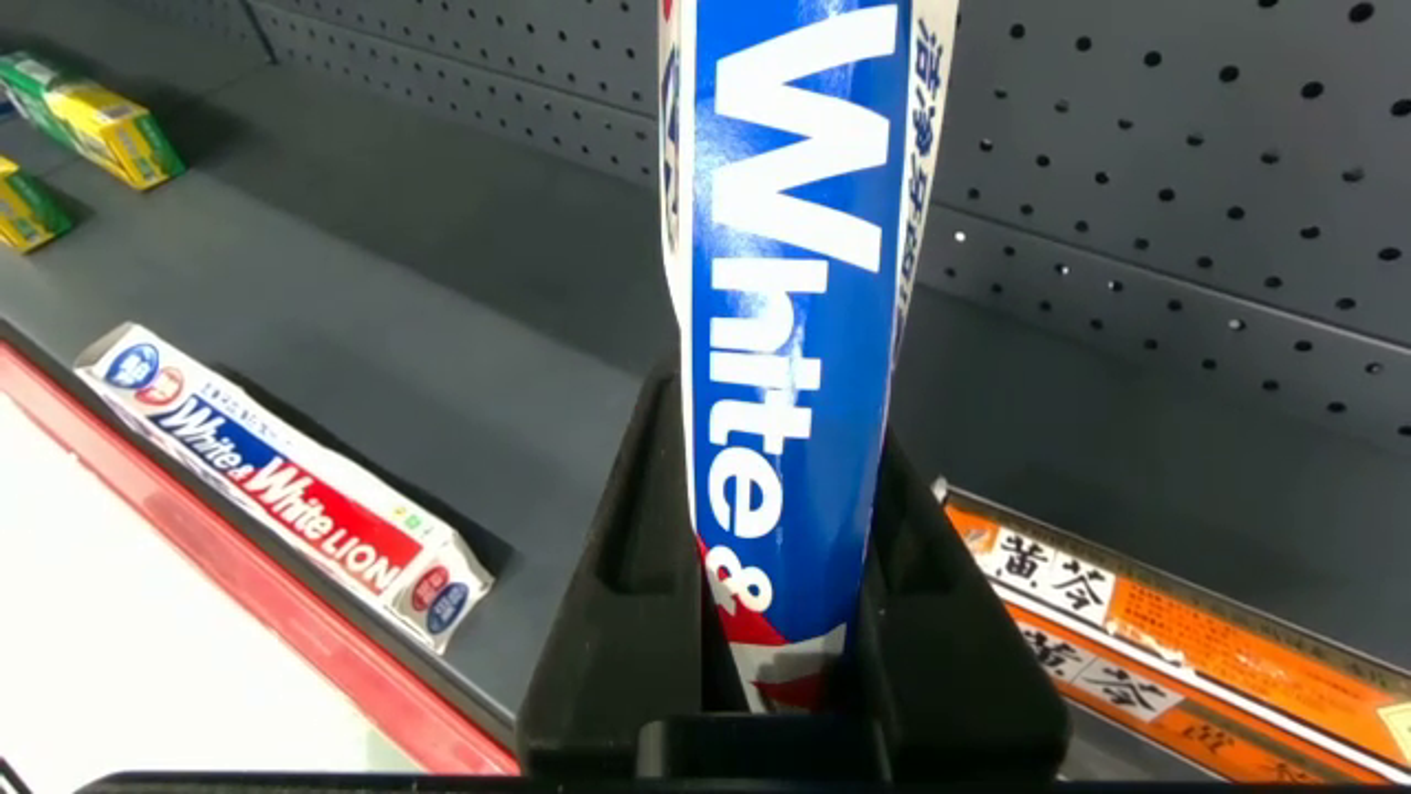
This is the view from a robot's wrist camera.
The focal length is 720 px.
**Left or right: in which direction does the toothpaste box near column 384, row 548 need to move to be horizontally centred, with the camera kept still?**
Right.

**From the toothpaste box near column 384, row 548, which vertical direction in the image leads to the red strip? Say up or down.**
Down.

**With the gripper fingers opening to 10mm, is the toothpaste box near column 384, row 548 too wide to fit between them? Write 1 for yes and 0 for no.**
1

